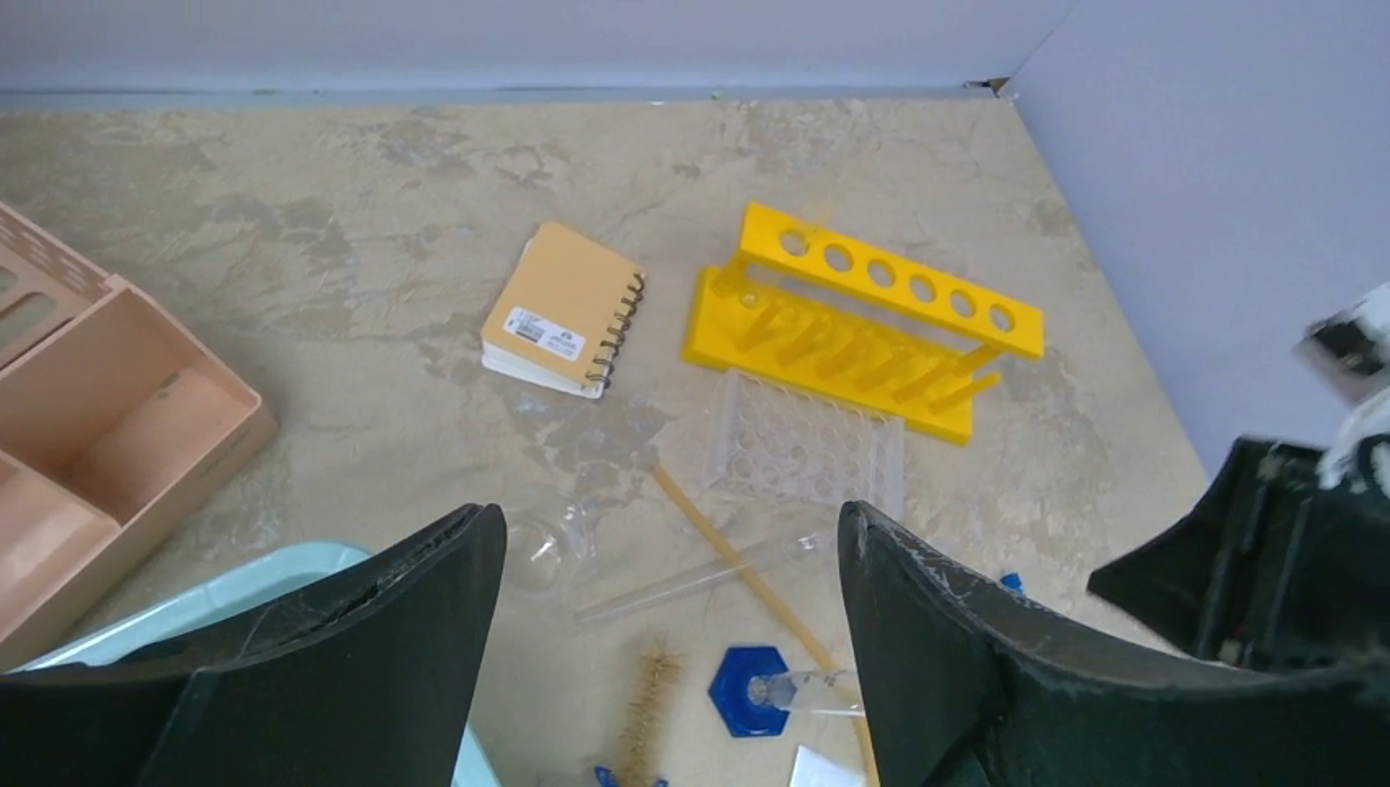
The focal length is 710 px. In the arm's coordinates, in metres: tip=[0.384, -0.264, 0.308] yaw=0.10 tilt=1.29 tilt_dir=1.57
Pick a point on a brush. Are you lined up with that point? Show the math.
Brush: at (658, 679)
Spot straight below the gripper: (528, 653)
Error right in the picture ~ 0.077 m
Error up in the picture ~ -0.012 m
Picture right, in the arm's axes = (cos(yaw), sin(yaw)) = (cos(0.10), sin(0.10)) = (0.995, 0.100)
Picture up, in the arm's axes = (-sin(yaw), cos(yaw)) = (-0.100, 0.995)
Move = error right * picture right + error up * picture up = 0.077 * (0.995, 0.100) + (-0.012) * (-0.100, 0.995) = (0.078, -0.004) m
Target = tip + move = (0.384, -0.264) + (0.078, -0.004) = (0.462, -0.268) m
Distance to move = sqrt(0.078**2 + (-0.004)**2) = 0.078 m
Lined up (within 0.02 m)? 0.078 >= 0.02, so no
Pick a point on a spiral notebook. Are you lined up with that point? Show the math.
Spiral notebook: at (558, 323)
Spot straight below the gripper: (528, 653)
Error right in the picture ~ -0.004 m
Error up in the picture ~ 0.202 m
Picture right, in the arm's axes = (cos(yaw), sin(yaw)) = (cos(0.10), sin(0.10)) = (0.995, 0.100)
Picture up, in the arm's axes = (-sin(yaw), cos(yaw)) = (-0.100, 0.995)
Move = error right * picture right + error up * picture up = -0.004 * (0.995, 0.100) + 0.202 * (-0.100, 0.995) = (-0.024, 0.201) m
Target = tip + move = (0.384, -0.264) + (-0.024, 0.201) = (0.360, -0.063) m
Distance to move = sqrt((-0.024)**2 + 0.201**2) = 0.202 m
Lined up (within 0.02 m)? 0.202 >= 0.02, so no
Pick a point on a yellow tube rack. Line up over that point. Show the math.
Yellow tube rack: at (764, 328)
Spot straight below the gripper: (528, 653)
Error right in the picture ~ 0.136 m
Error up in the picture ~ 0.216 m
Picture right, in the arm's axes = (cos(yaw), sin(yaw)) = (cos(0.10), sin(0.10)) = (0.995, 0.100)
Picture up, in the arm's axes = (-sin(yaw), cos(yaw)) = (-0.100, 0.995)
Move = error right * picture right + error up * picture up = 0.136 * (0.995, 0.100) + 0.216 * (-0.100, 0.995) = (0.114, 0.229) m
Target = tip + move = (0.384, -0.264) + (0.114, 0.229) = (0.498, -0.035) m
Distance to move = sqrt(0.114**2 + 0.229**2) = 0.256 m
Lined up to begin with (within 0.02 m)? 0.256 >= 0.02, so no
